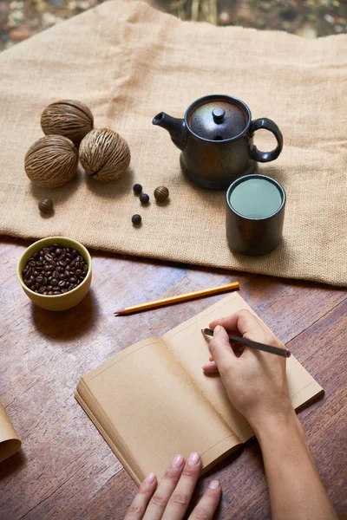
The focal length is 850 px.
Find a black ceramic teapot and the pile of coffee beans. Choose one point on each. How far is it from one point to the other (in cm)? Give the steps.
Black ceramic teapot: pixel (218, 139), depth ~ 121.1 cm
Pile of coffee beans: pixel (55, 270), depth ~ 114.5 cm
Offset across the image ~ 28.9 cm
Depth offset = 121.1 - 114.5 = 6.6 cm
Straight-line distance = sqrt(offset across the image**2 + depth offset**2) = sqrt(28.9**2 + 6.6**2) = 29.6 cm
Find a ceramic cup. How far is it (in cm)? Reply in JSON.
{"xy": [255, 214], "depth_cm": 116.0}
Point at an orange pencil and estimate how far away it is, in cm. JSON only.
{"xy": [179, 298], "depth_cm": 117.8}
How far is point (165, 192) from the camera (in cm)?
126.7
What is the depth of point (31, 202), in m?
1.29
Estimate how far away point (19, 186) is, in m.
1.30
